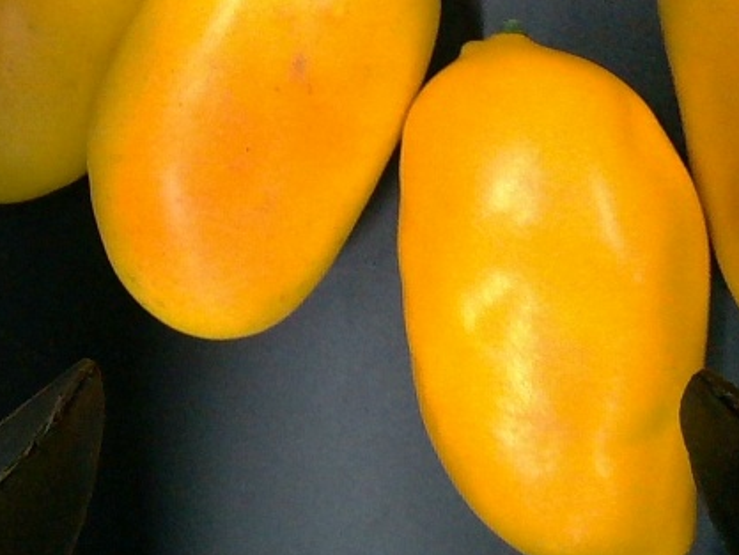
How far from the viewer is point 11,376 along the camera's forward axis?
0.232 meters

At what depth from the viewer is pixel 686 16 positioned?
12.4 cm

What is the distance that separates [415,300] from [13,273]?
14.8 cm

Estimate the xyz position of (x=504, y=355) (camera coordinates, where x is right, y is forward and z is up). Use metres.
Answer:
(0.024, 0.130, -0.014)

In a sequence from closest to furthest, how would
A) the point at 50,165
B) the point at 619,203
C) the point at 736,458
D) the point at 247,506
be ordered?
the point at 736,458 < the point at 619,203 < the point at 50,165 < the point at 247,506

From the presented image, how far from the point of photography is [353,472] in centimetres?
20.3

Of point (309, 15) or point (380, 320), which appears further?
point (380, 320)

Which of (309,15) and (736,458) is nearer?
(736,458)

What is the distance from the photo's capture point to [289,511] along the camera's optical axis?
213mm

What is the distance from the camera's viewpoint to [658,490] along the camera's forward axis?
13.4 centimetres

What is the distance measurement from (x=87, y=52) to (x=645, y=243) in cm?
11.7

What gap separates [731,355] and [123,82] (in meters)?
0.143

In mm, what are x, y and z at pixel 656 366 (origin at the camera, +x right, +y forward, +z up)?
(50, 128, -15)

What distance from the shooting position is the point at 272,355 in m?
0.201

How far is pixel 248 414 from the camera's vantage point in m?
0.208

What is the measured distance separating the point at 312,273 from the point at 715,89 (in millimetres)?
82

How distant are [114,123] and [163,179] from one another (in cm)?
1.7

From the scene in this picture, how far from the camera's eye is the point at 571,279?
125 millimetres

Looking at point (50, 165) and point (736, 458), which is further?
point (50, 165)

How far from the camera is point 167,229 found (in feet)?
0.445

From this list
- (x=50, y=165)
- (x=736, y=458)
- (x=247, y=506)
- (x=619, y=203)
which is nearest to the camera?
(x=736, y=458)

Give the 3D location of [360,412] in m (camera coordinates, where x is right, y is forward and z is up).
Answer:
(-0.003, 0.197, -0.037)

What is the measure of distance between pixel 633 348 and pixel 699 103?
45mm
